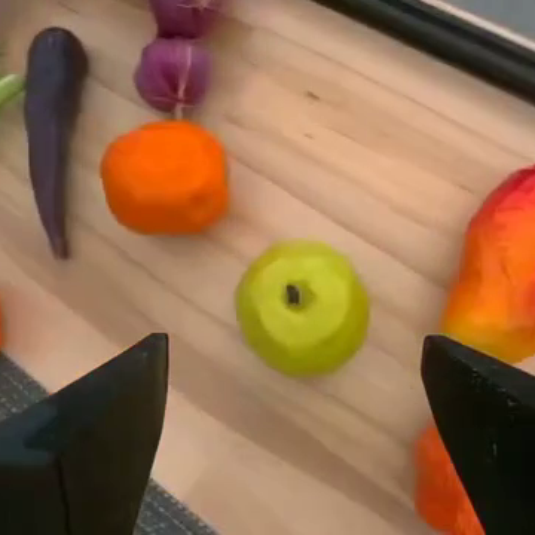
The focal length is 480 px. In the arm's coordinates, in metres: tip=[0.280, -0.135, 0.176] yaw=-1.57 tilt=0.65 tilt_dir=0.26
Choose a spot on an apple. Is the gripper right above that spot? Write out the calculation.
Apple: pixel (303, 303)
Where the gripper would land: (333, 381)
Error right in the picture ~ -0.011 m
Error up in the picture ~ 0.035 m
Picture right, in the arm's axes = (cos(yaw), sin(yaw)) = (cos(-1.57), sin(-1.57)) = (0.001, -1.000)
Picture up, in the arm's axes = (-sin(yaw), cos(yaw)) = (1.000, 0.001)
Move = error right * picture right + error up * picture up = -0.011 * (0.001, -1.000) + 0.035 * (1.000, 0.001) = (0.035, 0.011) m
New position = tip + move = (0.280, -0.135) + (0.035, 0.011) = (0.315, -0.124) m
Distance to move = sqrt(0.035**2 + 0.011**2) = 0.037 m
Lined up (within 0.02 m)? 0.037 >= 0.02, so no
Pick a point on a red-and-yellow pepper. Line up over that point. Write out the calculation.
Red-and-yellow pepper: pixel (523, 259)
Where the gripper would land: (333, 381)
Error right in the picture ~ 0.097 m
Error up in the picture ~ 0.056 m
Picture right, in the arm's axes = (cos(yaw), sin(yaw)) = (cos(-1.57), sin(-1.57)) = (0.001, -1.000)
Picture up, in the arm's axes = (-sin(yaw), cos(yaw)) = (1.000, 0.001)
Move = error right * picture right + error up * picture up = 0.097 * (0.001, -1.000) + 0.056 * (1.000, 0.001) = (0.056, -0.097) m
New position = tip + move = (0.280, -0.135) + (0.056, -0.097) = (0.336, -0.232) m
Distance to move = sqrt(0.056**2 + (-0.097)**2) = 0.112 m
Already lined up (within 0.02 m)? 0.112 >= 0.02, so no
